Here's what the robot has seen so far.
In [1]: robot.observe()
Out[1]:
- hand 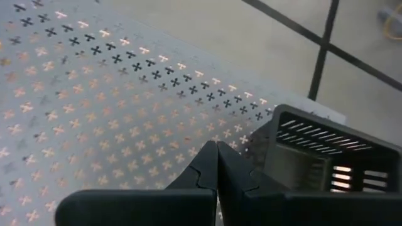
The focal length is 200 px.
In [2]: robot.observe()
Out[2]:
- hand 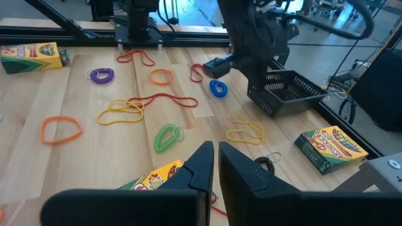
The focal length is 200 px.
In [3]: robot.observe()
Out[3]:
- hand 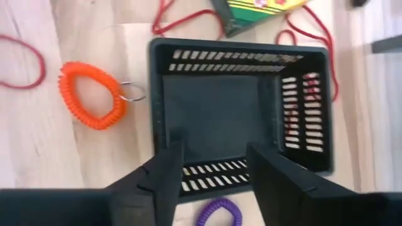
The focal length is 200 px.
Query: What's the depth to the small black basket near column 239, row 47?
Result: 147 millimetres.
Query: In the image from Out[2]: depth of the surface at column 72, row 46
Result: 523 millimetres.
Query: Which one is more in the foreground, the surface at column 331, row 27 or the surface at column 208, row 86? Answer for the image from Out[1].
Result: The surface at column 208, row 86.
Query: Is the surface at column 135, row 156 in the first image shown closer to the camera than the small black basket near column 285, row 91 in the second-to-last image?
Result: Yes.
